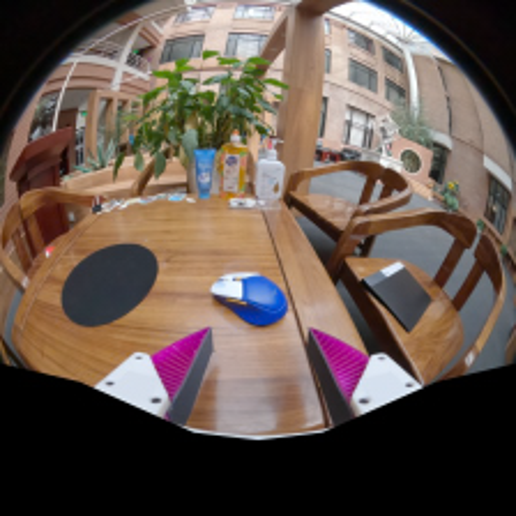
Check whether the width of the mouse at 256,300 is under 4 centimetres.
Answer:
no
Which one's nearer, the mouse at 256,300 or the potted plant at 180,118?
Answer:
The mouse is closer.
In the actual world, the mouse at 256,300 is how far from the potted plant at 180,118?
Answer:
About 0.981 metres, straight-line.
